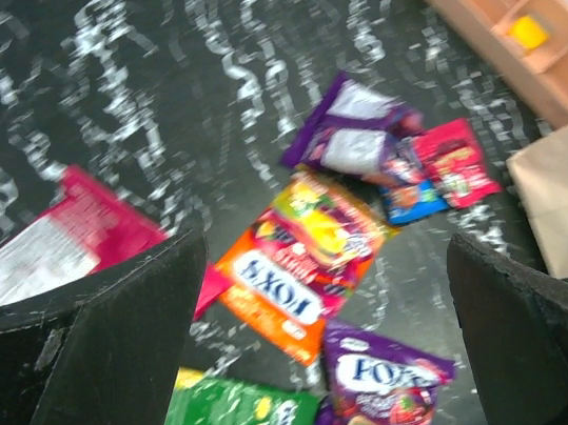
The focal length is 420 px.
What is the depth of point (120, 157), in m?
0.437
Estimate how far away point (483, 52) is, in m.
0.560
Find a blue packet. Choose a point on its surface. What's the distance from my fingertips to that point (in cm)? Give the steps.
Where the fingertips would meet: at (324, 240), depth ≈ 14.9 cm
Blue packet: at (398, 198), depth ≈ 46.3 cm
Ahead = object depth - fingertip depth = 46.3 - 14.9 = 31.4 cm
Right of the fingertips ≈ 7.9 cm
Down from the fingertips ≈ -0.7 cm
Straight-line distance = sqrt(ahead^2 + right^2 + down^2) = sqrt(31.4^2 + 7.9^2 + (-0.7)^2) = 32.4 cm
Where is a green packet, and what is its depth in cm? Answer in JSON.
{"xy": [209, 406], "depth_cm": 37.4}
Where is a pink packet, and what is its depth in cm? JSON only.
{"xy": [92, 231], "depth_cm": 37.5}
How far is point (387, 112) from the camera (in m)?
0.428
